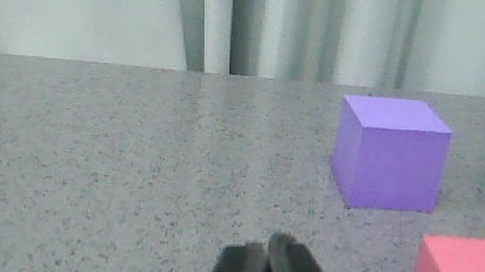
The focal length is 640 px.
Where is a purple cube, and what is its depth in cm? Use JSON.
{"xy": [391, 144], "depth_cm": 41.8}
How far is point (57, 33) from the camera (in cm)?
65.1
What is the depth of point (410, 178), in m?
0.430
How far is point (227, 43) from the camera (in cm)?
67.1
